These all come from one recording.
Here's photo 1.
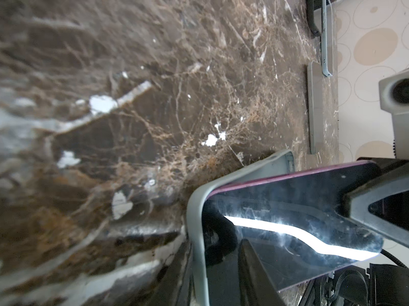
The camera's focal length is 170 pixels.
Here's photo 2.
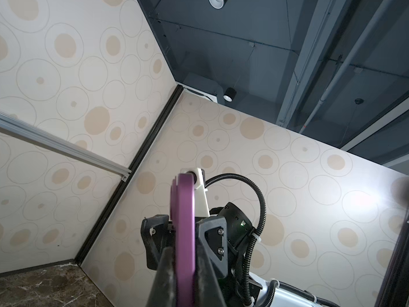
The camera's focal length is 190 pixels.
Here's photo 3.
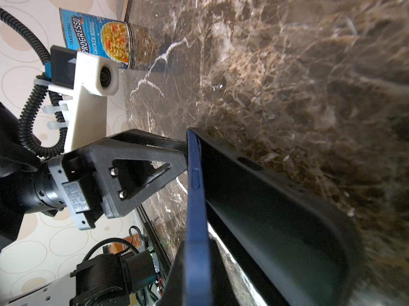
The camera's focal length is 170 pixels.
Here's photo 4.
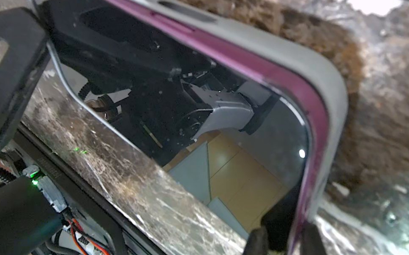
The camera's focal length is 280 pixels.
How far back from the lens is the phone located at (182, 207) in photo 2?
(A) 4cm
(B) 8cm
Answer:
(B) 8cm
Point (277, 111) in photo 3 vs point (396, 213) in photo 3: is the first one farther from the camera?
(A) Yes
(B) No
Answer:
(A) Yes
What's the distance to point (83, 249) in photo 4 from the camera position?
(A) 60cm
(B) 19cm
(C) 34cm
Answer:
(C) 34cm
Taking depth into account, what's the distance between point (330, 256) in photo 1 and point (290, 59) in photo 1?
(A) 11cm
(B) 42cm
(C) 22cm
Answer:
(C) 22cm
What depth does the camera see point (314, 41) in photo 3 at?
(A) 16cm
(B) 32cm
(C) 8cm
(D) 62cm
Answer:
(C) 8cm
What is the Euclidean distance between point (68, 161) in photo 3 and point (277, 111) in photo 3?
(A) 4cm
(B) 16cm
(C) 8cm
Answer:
(B) 16cm
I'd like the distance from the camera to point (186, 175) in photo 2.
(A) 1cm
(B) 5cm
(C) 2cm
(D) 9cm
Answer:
(D) 9cm
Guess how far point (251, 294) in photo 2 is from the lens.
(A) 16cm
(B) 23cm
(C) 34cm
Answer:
(C) 34cm
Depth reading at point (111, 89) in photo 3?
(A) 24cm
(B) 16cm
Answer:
(B) 16cm
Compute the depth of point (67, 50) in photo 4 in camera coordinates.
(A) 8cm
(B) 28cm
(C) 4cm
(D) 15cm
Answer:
(D) 15cm
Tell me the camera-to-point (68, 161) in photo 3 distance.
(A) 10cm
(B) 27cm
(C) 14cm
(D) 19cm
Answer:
(C) 14cm
